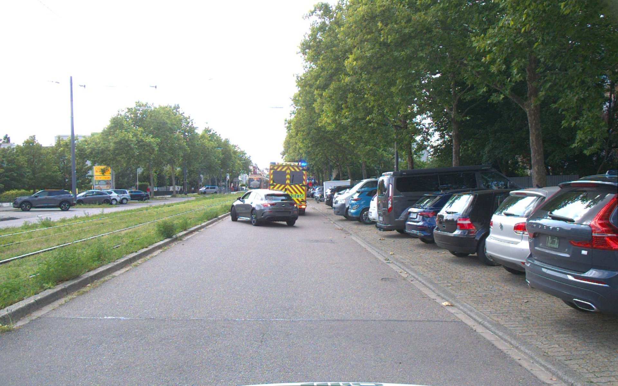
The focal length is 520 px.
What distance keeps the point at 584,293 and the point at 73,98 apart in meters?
49.3

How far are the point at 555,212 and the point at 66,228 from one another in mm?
18079

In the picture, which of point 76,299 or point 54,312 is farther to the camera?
point 76,299

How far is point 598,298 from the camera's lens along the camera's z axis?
16.3 feet

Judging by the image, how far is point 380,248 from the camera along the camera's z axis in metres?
13.8

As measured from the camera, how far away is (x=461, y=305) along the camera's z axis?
7063mm

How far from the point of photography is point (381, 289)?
8245mm

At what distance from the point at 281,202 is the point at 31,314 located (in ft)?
48.9

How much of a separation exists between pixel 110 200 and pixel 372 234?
40.0 meters

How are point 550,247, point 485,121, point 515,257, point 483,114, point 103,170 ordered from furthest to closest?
1. point 103,170
2. point 483,114
3. point 485,121
4. point 515,257
5. point 550,247

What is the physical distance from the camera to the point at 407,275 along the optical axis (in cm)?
970

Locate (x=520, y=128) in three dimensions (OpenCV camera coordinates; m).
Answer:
(11.87, -3.36, 29.92)

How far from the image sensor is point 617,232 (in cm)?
491

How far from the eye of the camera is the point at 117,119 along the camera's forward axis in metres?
57.8

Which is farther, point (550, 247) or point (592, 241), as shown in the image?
point (550, 247)

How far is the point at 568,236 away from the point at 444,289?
9.53 ft

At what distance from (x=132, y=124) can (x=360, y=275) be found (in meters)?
67.7

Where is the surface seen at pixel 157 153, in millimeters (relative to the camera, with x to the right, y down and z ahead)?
(-21525, -4768, 71377)

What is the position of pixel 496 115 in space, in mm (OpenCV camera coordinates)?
(11623, -4512, 33142)

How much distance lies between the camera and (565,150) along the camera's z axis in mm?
25585

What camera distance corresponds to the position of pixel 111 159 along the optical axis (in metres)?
55.7

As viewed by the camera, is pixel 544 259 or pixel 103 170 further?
pixel 103 170

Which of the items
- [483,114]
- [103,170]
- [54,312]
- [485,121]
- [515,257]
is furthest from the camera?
[103,170]
